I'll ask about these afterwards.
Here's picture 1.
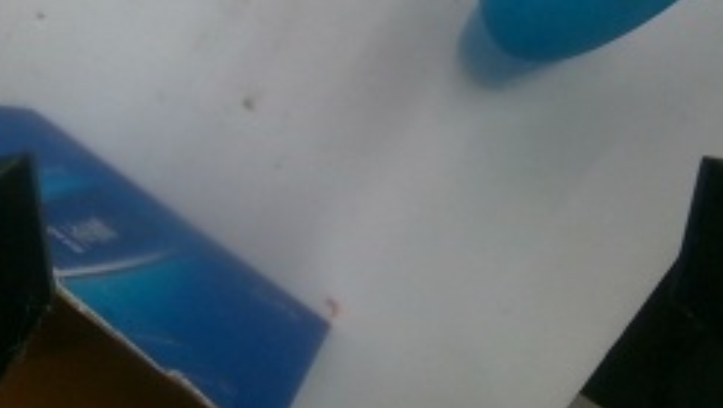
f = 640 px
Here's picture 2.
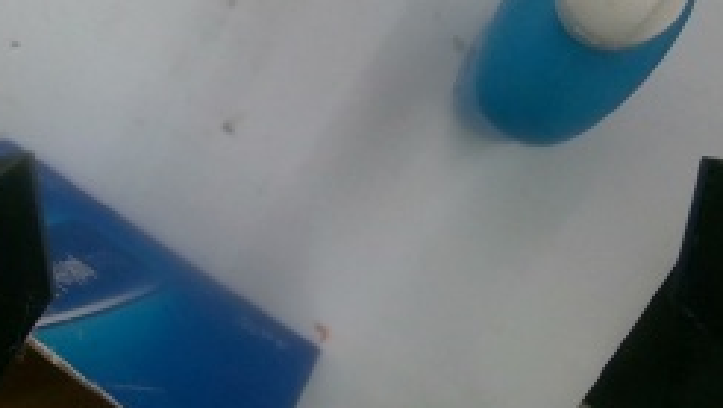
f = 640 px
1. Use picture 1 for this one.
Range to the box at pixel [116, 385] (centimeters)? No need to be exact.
Around 39 cm.
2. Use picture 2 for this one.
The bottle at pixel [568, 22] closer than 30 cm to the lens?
Yep
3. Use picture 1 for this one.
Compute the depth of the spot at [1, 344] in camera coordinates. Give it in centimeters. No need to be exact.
The camera is 8 cm from the spot at [1, 344].
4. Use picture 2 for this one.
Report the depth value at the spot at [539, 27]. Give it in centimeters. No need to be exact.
Roughly 20 cm from the viewpoint.
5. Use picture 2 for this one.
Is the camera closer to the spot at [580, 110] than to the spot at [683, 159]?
Yep
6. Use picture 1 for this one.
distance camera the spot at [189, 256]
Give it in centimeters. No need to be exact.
Roughly 35 cm from the viewpoint.
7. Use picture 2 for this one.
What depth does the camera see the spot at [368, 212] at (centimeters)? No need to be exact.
Around 38 cm.
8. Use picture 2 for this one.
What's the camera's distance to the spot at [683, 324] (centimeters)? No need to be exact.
Its depth is about 49 cm.
